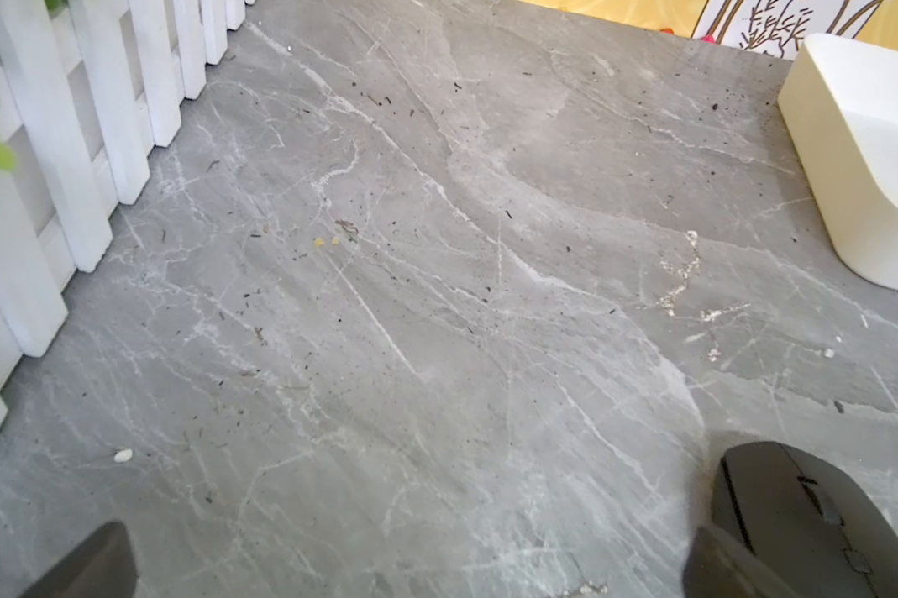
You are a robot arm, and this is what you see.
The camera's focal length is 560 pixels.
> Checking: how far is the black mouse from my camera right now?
0.180 m
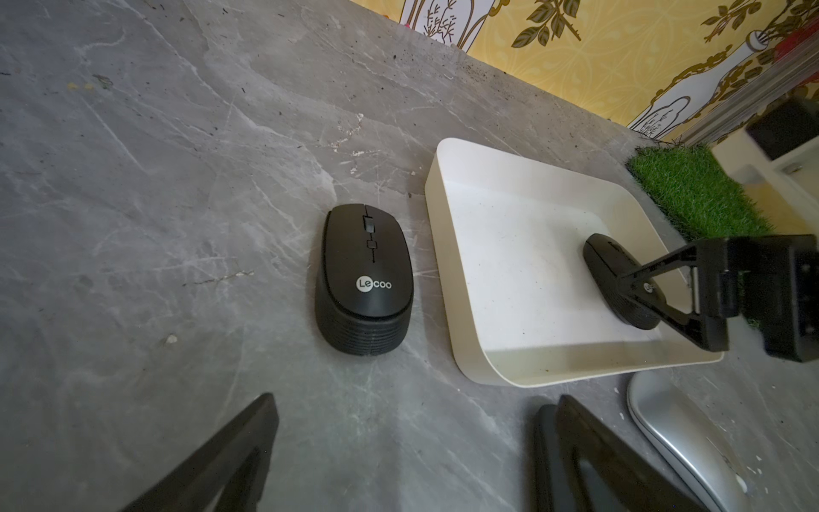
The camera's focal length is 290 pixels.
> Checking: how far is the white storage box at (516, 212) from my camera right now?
0.303 m
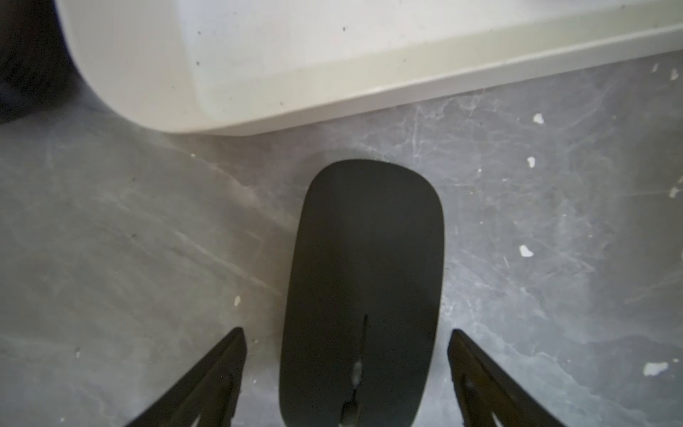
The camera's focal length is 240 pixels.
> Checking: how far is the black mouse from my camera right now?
0.097 m
